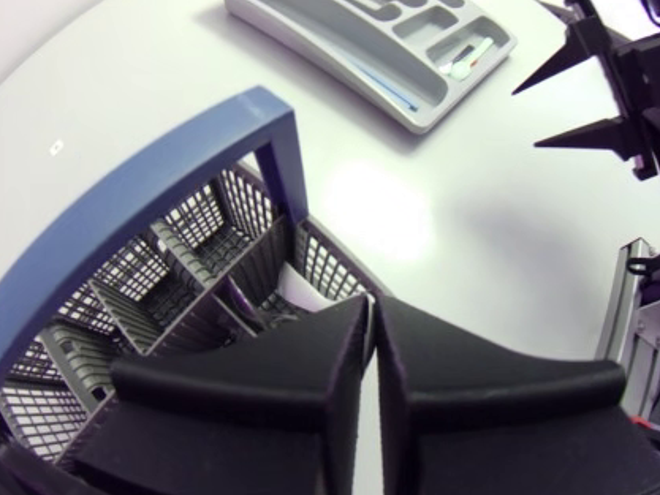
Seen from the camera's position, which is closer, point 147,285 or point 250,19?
point 147,285

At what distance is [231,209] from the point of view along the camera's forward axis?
0.260 metres

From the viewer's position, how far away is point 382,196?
1.072 feet

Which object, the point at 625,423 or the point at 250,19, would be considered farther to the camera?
the point at 250,19

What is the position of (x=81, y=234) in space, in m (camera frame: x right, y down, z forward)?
(-0.058, -0.001, 0.069)

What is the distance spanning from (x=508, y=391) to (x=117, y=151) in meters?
0.392

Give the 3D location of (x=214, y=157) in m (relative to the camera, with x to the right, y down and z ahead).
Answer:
(-0.030, -0.022, 0.086)

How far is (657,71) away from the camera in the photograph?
0.129 meters

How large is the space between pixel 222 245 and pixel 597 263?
0.388m

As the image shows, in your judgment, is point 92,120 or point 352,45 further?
point 352,45

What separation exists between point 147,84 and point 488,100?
41.9cm

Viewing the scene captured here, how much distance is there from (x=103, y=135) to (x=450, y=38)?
43.7 centimetres

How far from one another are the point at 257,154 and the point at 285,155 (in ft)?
0.045

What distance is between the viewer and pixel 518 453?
0.034 m

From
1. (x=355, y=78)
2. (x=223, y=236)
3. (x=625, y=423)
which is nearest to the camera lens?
(x=625, y=423)

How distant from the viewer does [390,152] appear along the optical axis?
345mm

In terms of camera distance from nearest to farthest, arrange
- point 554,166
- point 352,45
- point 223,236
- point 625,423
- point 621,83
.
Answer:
point 625,423 < point 621,83 < point 223,236 < point 554,166 < point 352,45

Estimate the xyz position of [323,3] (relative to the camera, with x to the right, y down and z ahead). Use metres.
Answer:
(-0.016, -0.304, 0.376)

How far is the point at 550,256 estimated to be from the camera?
318 millimetres

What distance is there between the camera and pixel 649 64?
0.430 feet

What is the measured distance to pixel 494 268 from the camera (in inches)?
12.18

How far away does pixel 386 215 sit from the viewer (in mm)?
320

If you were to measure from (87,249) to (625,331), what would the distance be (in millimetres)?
393
